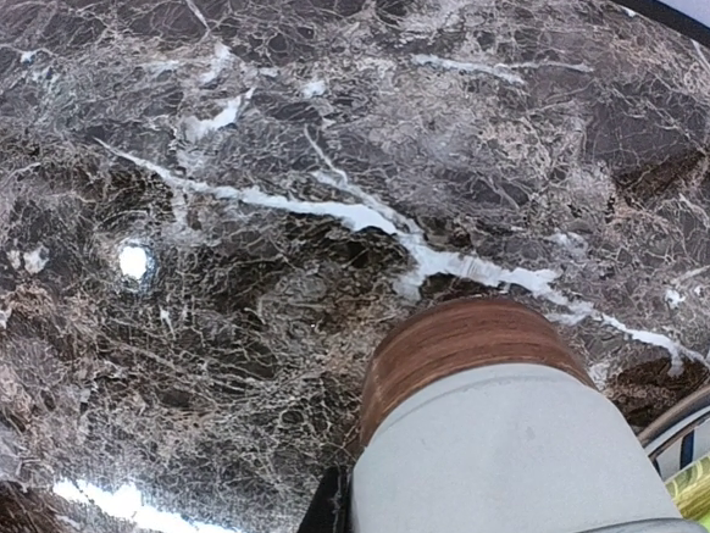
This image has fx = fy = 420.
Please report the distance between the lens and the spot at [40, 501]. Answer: 149 mm
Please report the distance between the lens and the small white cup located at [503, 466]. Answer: 57 mm
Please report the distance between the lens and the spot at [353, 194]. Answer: 151 mm
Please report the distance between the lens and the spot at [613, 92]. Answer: 151 mm
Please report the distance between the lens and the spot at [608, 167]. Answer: 151 mm
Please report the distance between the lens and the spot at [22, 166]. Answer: 151 mm
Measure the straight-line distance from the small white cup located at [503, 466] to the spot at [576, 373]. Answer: 36 mm
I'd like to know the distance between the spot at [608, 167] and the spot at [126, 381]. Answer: 219 mm
